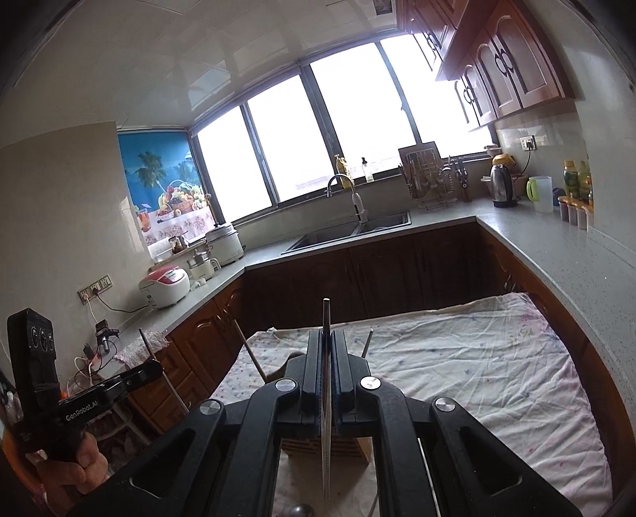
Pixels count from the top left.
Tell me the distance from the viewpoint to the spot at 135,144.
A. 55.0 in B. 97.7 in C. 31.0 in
A

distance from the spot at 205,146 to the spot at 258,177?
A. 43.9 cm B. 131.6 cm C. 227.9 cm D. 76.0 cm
D

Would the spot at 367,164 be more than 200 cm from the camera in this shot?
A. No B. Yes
A

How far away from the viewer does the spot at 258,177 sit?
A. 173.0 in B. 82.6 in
B

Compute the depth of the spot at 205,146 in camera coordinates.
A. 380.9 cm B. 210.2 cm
B

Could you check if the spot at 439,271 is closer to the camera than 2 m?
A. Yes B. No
A

